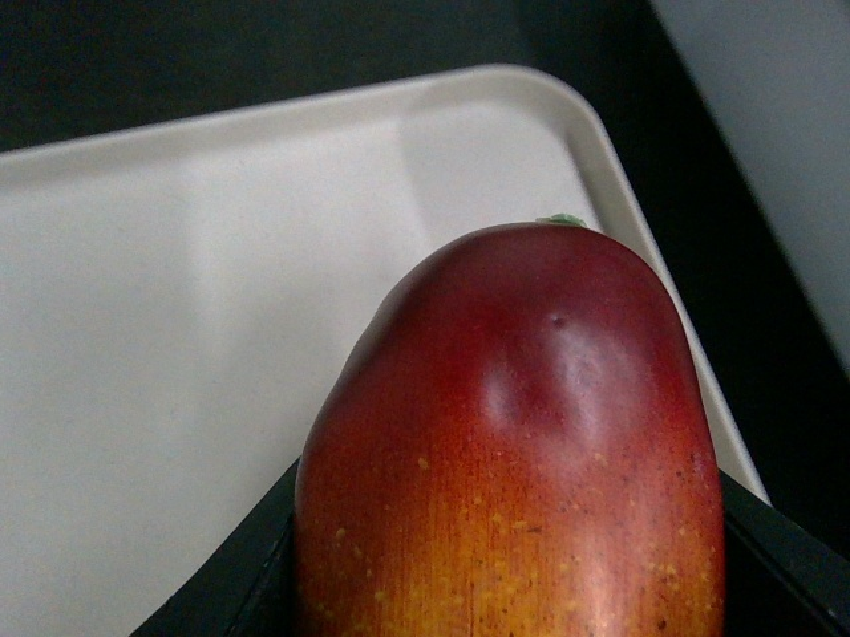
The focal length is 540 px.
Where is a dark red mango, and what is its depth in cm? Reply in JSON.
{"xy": [511, 450], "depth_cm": 6.4}
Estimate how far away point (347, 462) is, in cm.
6.9
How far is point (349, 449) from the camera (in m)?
0.069
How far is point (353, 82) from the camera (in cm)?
19.6
